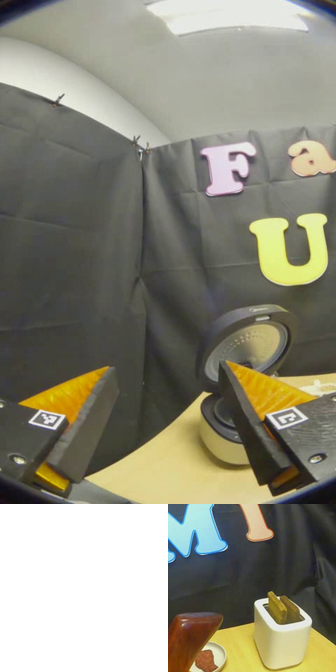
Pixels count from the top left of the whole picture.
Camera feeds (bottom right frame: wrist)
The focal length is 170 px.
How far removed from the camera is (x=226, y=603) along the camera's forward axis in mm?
819

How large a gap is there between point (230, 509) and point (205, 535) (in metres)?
0.223

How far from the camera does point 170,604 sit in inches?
27.03

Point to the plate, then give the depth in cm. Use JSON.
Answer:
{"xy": [221, 657], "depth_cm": 48.7}

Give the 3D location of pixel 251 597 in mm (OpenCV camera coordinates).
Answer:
(-4, 56, 880)

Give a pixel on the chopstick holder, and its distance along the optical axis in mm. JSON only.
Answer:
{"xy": [281, 639], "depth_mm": 408}

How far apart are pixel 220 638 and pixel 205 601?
22.8cm

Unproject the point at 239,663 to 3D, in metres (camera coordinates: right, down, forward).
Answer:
(-0.018, 0.264, 0.480)

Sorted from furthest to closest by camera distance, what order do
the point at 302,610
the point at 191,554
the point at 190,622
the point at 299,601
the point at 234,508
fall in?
the point at 299,601
the point at 234,508
the point at 191,554
the point at 302,610
the point at 190,622

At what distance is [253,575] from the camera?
0.870m

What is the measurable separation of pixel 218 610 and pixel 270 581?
341 millimetres

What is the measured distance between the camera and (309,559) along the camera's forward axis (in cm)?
95.7

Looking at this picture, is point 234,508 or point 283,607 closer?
point 283,607

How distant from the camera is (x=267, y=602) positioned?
578 mm

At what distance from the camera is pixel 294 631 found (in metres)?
0.407

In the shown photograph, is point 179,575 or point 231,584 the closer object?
point 179,575

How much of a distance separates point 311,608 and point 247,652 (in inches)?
22.31

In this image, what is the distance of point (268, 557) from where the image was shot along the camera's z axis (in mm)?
901

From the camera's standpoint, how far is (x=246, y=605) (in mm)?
875

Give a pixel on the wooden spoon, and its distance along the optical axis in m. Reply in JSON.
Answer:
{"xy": [185, 644], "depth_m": 0.082}
